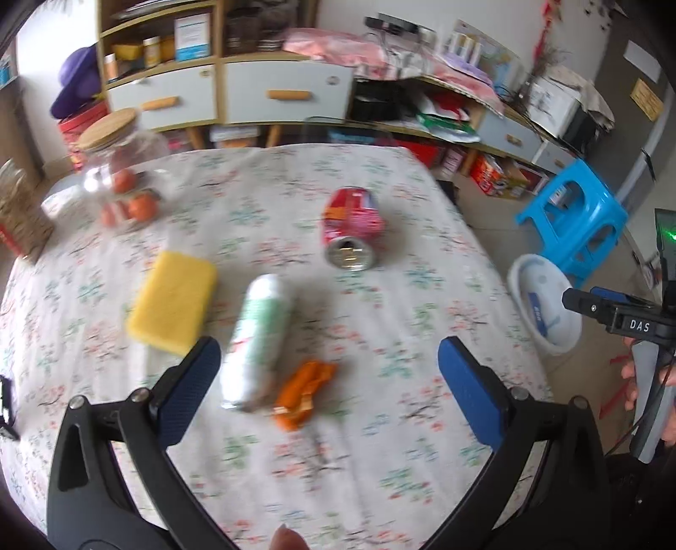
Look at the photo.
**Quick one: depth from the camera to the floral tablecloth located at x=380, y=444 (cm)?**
Seen from the camera, the floral tablecloth located at x=380, y=444 lies at a depth of 17.4 centimetres.

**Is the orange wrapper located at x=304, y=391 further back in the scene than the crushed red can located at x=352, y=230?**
No.

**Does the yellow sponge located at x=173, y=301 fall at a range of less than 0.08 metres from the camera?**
No.

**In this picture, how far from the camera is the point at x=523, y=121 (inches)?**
The distance from the camera to the point at x=523, y=121 is 30.1 inches.

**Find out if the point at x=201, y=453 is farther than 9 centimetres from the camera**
Yes.

